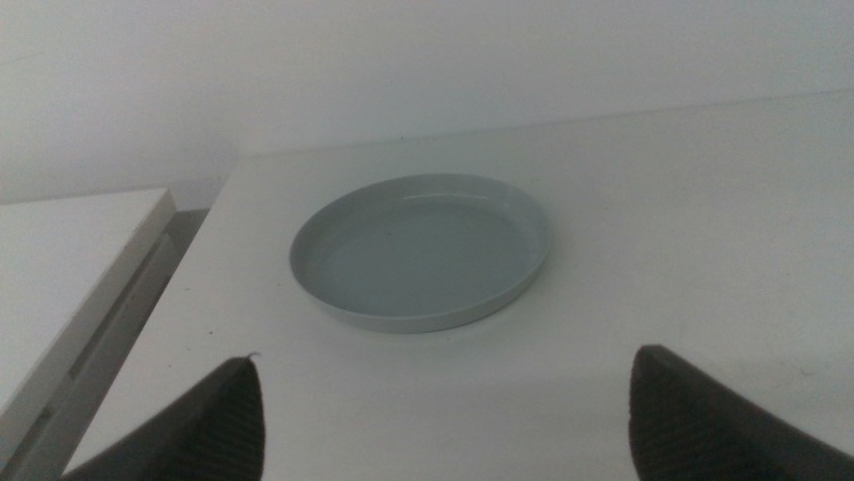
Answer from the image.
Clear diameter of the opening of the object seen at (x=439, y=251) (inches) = 7.0
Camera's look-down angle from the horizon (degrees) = 33
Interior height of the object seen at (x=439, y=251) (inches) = 0.6
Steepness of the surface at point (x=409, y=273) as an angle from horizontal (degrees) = 0
